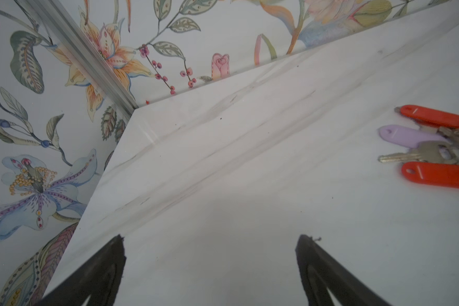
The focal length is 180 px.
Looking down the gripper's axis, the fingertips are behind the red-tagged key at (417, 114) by 0.12 meters.
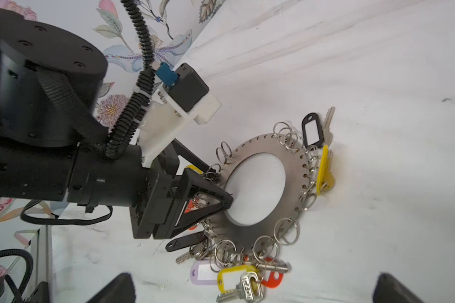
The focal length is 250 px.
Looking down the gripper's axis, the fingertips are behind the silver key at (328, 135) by 0.18 meters.
